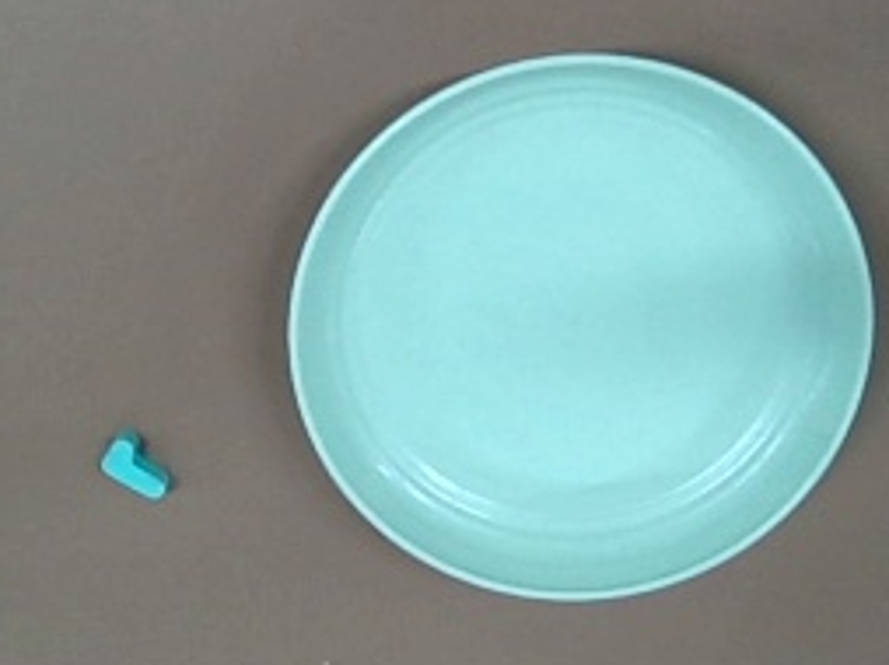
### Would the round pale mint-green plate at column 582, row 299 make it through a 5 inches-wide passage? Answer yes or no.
no

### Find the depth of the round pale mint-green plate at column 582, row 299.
18.9 inches

